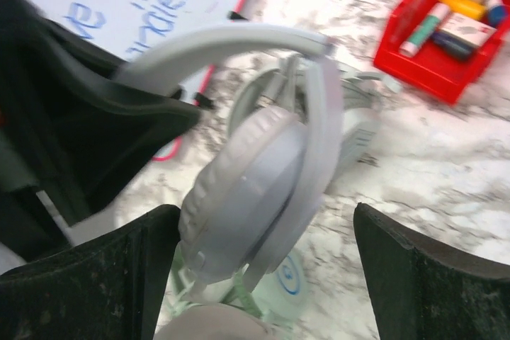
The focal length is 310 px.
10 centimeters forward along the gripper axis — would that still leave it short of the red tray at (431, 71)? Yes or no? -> Yes
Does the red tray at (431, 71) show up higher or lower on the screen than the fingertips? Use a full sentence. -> In the frame, the red tray at (431, 71) appears higher than the fingertips.
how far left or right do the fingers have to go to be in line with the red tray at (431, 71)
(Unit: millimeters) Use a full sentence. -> Relative to the jaws, the side-to-side position of the red tray at (431, 71) is 193 millimeters right.
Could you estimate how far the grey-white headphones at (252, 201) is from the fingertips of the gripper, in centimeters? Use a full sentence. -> Distance from the claw tips to the grey-white headphones at (252, 201) is estimated at 3.9 centimeters.
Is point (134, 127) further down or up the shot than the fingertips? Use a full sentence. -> In the shot, point (134, 127) appears further up.
